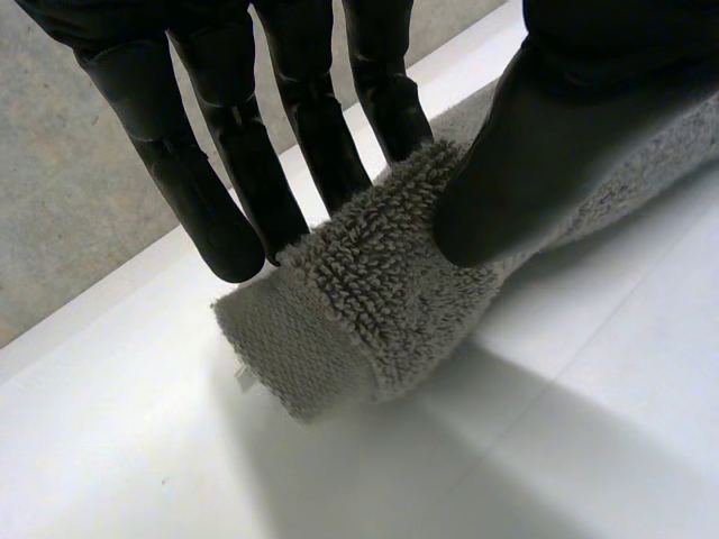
Give me the depth of the point at (185, 462).

18.3 centimeters or so.

Estimate the distance from the camera to the point at (89, 508).

18.6 centimeters from the camera.

Say whether the point at (240, 455) is located less than 22 centimeters from the camera that shot this.

Yep

Distance of the point at (565, 346) from camera < 19 centimeters?

Yep

